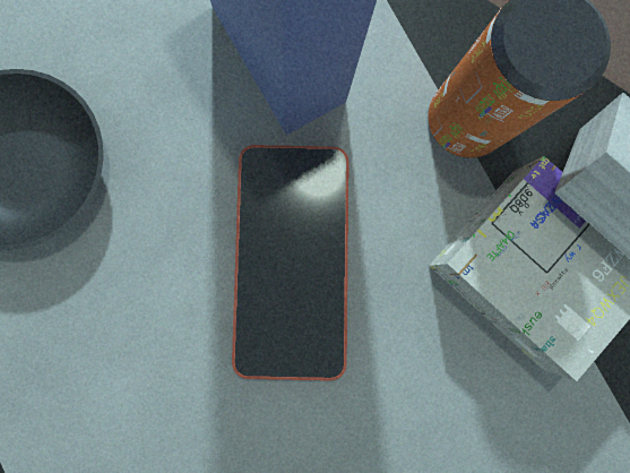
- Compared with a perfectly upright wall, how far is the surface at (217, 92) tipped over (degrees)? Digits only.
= 90
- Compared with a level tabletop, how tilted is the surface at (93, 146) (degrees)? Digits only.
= 53
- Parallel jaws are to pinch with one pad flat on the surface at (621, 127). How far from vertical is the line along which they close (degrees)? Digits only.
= 43
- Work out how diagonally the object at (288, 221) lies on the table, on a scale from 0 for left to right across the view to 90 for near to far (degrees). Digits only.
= 89
